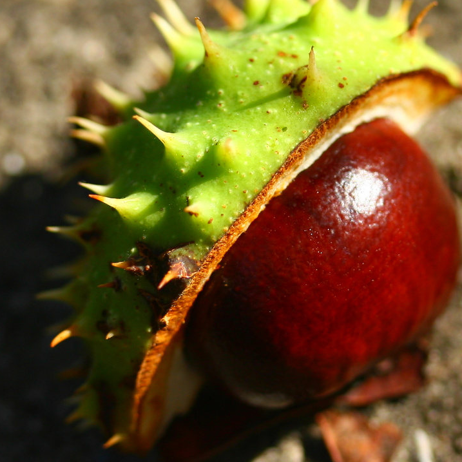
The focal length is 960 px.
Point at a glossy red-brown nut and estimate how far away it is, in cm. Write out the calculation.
Pixel: (330, 272)
Endpoints: (223, 386), (432, 166)
Size in the image = √((432 - 223)² + (386 - 166)²) = 303 px
Actual size ≈ 3.2 cm
Distance from the camera = focal length × actual size / size in the image = 960 × 3.2 / 303 = 10.1 cm
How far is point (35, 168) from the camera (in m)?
0.143
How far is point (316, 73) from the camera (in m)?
0.098
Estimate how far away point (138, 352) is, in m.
0.101
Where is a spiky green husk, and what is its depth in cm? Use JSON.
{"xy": [212, 158], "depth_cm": 9.6}
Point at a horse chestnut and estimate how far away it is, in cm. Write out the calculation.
Pixel: (261, 217)
Endpoints: (145, 448), (368, 0)
Size in the image = √((368 - 145)² + (448 - 0)²) = 500 px
Actual size ≈ 5.3 cm
Distance from the camera = focal length × actual size / size in the image = 960 × 5.3 / 500 = 10.2 cm
